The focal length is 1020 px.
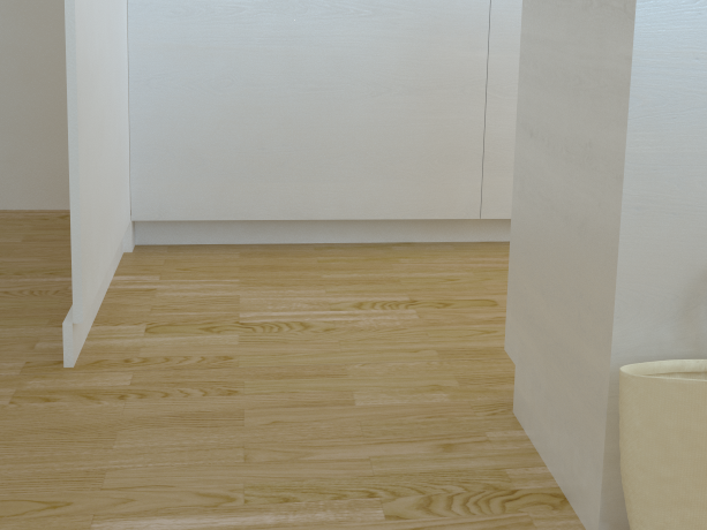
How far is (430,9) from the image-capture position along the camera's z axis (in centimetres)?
311

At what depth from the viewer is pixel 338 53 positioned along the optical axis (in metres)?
3.12

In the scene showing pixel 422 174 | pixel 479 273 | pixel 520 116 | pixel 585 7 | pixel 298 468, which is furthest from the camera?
pixel 422 174

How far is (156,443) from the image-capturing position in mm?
1945

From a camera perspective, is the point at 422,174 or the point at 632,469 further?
the point at 422,174

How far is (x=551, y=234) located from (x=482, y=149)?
1497 mm

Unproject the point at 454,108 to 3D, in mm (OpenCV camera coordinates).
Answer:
(322, -496, 3206)

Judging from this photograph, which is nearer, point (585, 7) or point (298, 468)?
point (585, 7)

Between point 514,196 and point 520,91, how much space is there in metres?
0.21

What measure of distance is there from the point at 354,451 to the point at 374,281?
3.56 feet

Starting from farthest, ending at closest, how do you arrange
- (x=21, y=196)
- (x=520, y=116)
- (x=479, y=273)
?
(x=21, y=196) → (x=479, y=273) → (x=520, y=116)

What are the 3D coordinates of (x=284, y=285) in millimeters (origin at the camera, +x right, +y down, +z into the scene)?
(-192, 54, 2911)

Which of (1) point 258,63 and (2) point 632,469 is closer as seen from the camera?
(2) point 632,469

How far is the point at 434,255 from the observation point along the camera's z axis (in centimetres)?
325

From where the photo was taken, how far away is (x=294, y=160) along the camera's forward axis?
3199mm

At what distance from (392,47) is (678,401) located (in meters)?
1.96

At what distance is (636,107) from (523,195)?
572 millimetres

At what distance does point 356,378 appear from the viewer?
7.38ft

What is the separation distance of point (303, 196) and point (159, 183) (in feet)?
1.44

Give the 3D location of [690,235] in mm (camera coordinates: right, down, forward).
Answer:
(496, -42, 1473)

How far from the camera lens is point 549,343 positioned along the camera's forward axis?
1.82 m

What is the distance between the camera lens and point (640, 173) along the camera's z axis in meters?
1.44

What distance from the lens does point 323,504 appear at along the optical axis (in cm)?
173
